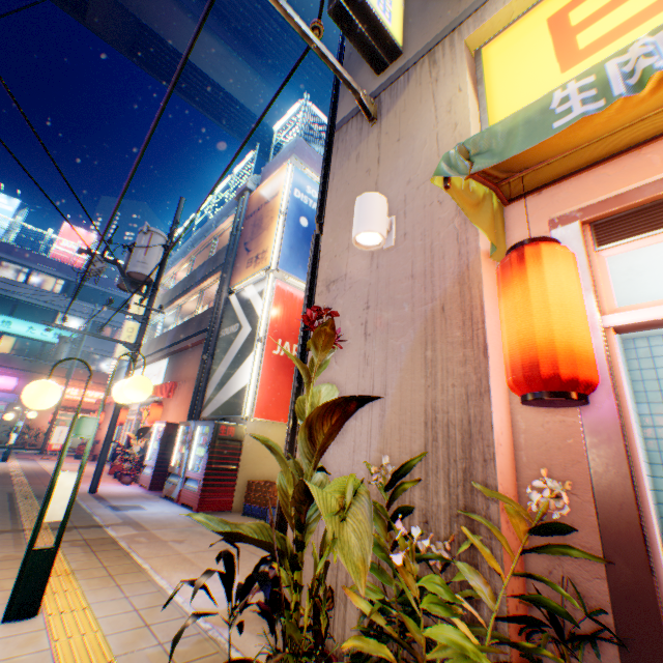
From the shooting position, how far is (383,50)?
3.89 metres

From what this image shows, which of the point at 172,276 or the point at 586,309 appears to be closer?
the point at 586,309

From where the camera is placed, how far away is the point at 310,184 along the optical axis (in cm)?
1248

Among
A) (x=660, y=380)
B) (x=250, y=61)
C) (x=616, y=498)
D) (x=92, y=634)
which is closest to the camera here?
(x=616, y=498)

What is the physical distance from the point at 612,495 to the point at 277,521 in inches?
113

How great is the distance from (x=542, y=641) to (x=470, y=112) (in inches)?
142

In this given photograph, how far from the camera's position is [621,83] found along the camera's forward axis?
1311mm

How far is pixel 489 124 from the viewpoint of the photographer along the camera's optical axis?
111 inches

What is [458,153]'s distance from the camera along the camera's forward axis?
179cm

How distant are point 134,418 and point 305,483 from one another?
1876 cm

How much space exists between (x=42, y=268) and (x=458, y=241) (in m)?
37.8

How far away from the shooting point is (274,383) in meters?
9.68

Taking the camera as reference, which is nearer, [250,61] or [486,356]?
[486,356]

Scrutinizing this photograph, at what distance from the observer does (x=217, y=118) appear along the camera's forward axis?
1053 inches

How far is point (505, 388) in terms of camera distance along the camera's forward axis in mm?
2207

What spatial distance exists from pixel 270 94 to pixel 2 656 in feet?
90.8

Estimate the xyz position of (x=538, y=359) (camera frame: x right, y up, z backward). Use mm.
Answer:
(1100, -152, -1765)

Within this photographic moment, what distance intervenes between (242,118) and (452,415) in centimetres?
3113

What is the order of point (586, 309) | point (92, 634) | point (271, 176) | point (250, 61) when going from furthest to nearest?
point (250, 61) → point (271, 176) → point (92, 634) → point (586, 309)

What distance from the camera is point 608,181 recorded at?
216 centimetres

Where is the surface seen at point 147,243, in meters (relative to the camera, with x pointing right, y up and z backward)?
(-5.71, 2.72, -10.29)

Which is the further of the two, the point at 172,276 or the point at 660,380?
the point at 172,276

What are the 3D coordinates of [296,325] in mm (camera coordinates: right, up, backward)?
(-1120, 184, -10703)
